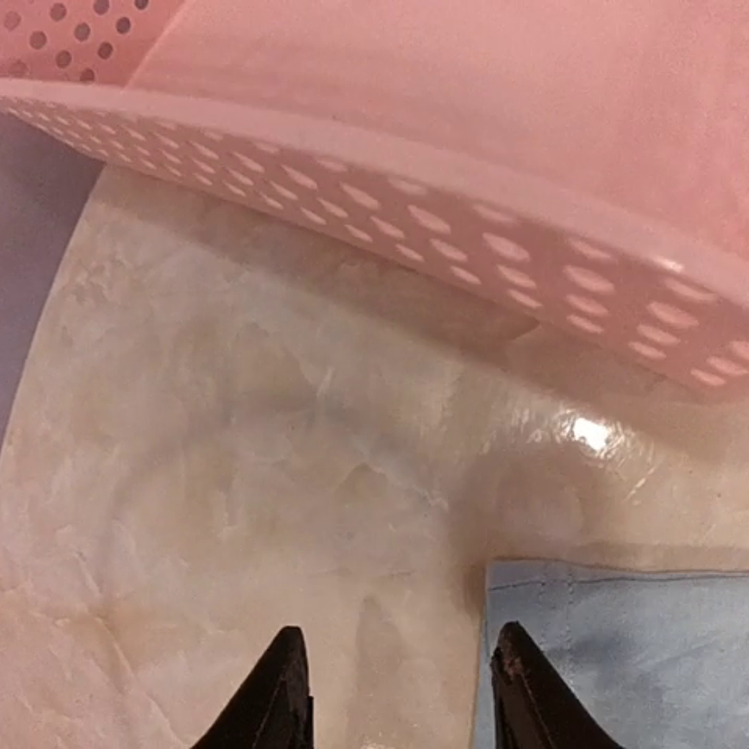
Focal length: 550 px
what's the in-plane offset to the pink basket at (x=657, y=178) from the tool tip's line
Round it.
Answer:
Right 3 in; up 3 in.
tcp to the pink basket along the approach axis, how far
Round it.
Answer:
3 in.
